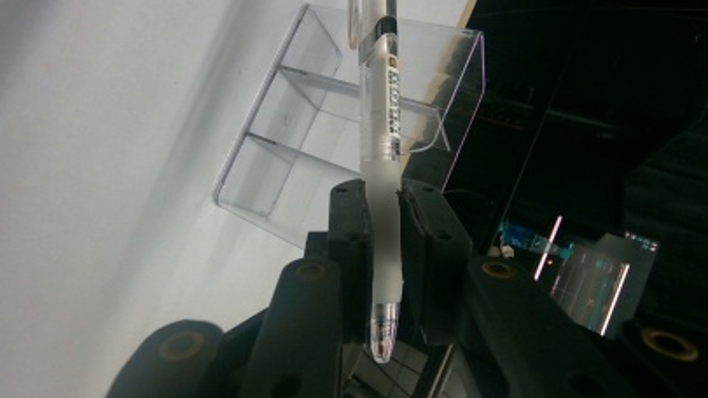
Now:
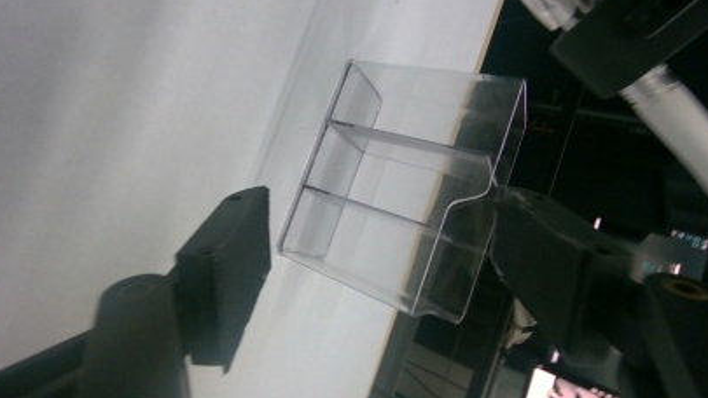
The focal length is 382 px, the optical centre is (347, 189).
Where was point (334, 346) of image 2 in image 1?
hidden
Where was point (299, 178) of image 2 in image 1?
[241, 125]
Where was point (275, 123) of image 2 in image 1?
[214, 56]
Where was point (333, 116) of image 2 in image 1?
[283, 61]
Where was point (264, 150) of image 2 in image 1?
[200, 85]
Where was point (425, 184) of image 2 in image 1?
hidden
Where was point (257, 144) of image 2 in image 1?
[191, 75]
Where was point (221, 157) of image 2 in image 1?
[144, 82]
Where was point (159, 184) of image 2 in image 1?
[61, 97]
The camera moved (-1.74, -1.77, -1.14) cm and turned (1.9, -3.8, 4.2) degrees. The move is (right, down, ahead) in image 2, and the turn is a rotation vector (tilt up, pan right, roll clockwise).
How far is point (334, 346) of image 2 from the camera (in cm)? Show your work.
Same point in image 1: hidden, so can't triangulate
Depth ≈ 32.4 cm
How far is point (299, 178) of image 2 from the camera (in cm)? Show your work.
Same point in image 1: (241, 125)
Lens distortion: small
With the camera's turn undone = (241, 125) rotated by (-1.9, 3.8, -4.2) degrees = (264, 146)
Shift in x = 264 - 299 = -35 px
Pixels from centre = 264 - 347 = -83 px
Depth = (focal length * move right - pixels from centre * move ahead) / shift = (382 * (-1.74) - (-83) * (-1.14)) / (-35) = (-664.68 - 94.62) / (-35) = -759.3 / (-35) = 21.7 cm
